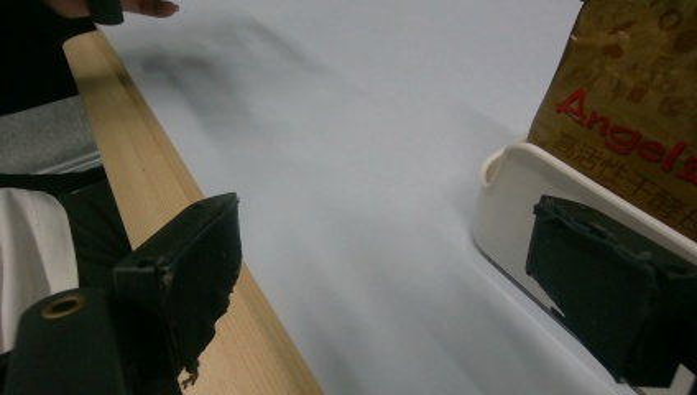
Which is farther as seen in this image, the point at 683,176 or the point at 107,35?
the point at 107,35

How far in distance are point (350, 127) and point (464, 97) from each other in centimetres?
10.6

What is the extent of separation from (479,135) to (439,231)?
10.1 centimetres

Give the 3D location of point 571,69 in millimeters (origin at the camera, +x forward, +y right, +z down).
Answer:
(133, 84, -48)

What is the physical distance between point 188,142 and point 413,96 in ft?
0.64

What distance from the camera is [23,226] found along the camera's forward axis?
268 millimetres

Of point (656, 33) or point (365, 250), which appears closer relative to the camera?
point (656, 33)

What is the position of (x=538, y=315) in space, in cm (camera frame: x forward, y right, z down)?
(18.3, 9.9, 6.0)

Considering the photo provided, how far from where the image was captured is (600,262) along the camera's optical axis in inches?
2.77

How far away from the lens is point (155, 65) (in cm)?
37.5

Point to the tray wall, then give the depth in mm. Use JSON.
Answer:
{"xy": [512, 198], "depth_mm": 159}

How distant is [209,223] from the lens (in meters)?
0.08

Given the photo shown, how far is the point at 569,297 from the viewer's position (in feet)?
0.26

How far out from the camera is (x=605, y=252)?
69mm

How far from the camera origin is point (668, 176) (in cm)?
12.0

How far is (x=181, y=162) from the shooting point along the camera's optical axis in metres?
0.27

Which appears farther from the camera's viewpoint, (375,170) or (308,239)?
(375,170)

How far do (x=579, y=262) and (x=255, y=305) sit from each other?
16.2 cm
